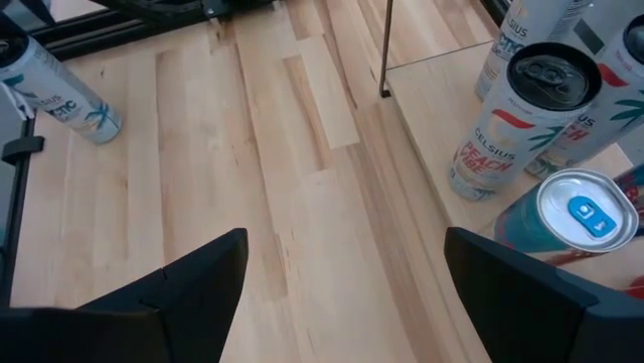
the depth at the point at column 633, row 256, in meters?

0.303m.

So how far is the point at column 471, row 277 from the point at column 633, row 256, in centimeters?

Just about 33.0cm.

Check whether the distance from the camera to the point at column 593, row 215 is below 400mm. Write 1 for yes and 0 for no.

1

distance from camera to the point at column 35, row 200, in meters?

The depth is 0.449m.

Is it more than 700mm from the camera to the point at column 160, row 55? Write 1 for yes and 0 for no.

0

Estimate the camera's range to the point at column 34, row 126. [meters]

That's 0.503m.

